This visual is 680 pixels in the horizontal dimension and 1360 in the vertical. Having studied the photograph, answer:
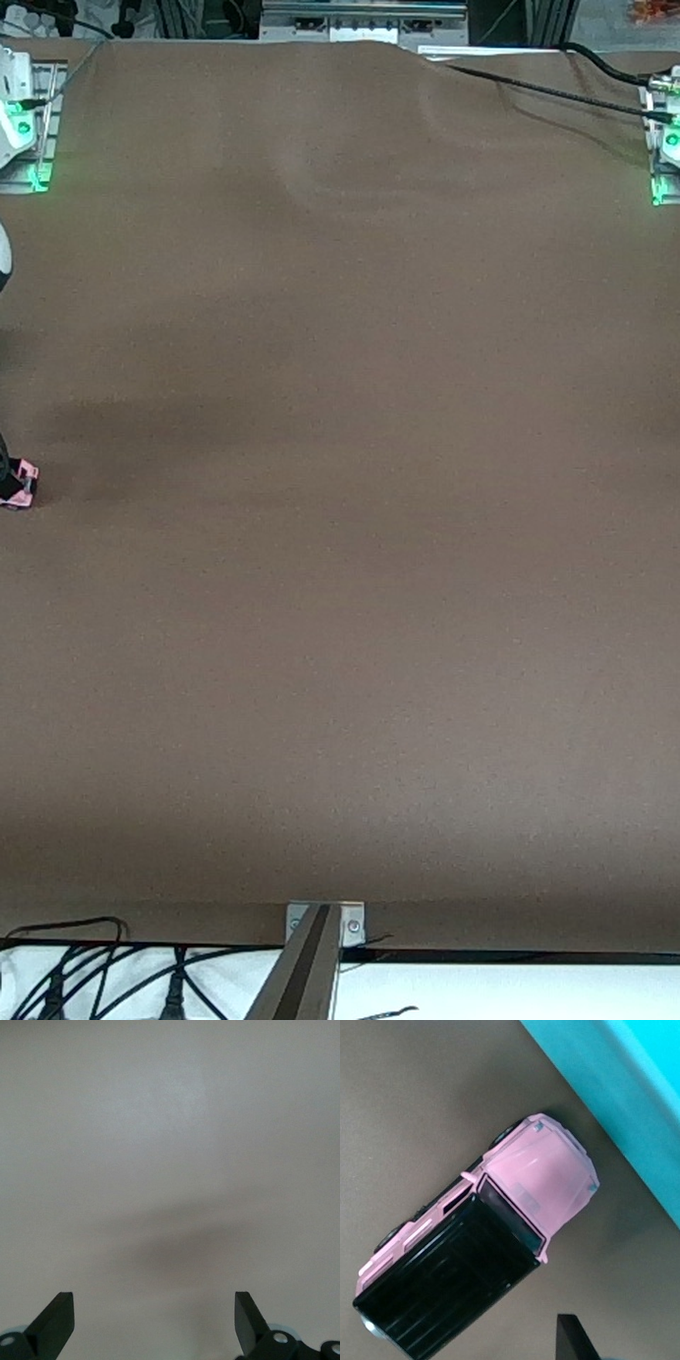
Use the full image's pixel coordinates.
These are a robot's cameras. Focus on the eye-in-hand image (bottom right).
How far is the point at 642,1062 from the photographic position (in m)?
0.102

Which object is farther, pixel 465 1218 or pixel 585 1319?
pixel 585 1319

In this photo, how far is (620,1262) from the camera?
21.9cm

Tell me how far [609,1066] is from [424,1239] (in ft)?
0.322

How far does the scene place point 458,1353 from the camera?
219 mm

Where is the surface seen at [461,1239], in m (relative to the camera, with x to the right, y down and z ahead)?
(-0.021, 0.021, 0.160)

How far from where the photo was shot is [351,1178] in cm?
19.4

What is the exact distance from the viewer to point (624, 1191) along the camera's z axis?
0.212 m

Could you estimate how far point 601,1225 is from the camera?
214 millimetres

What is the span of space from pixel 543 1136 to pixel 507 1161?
21 millimetres

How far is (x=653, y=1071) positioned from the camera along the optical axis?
0.338 feet

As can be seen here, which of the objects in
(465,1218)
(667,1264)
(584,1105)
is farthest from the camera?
(667,1264)

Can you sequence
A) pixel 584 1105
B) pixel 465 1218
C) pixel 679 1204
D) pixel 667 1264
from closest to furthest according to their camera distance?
pixel 465 1218
pixel 679 1204
pixel 584 1105
pixel 667 1264

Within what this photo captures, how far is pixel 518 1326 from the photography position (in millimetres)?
220

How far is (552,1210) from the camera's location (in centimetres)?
17.6

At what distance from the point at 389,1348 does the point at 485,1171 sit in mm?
123

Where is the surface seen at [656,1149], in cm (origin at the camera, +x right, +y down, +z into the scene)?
(5.4, -1.5, 14.6)

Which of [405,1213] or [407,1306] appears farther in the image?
[405,1213]

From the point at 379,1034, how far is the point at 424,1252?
0.362 feet

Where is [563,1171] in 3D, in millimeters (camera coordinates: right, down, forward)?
(24, -8, 175)

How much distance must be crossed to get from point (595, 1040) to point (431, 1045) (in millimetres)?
100

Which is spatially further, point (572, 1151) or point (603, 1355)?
point (603, 1355)

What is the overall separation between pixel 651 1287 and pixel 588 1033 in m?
0.159
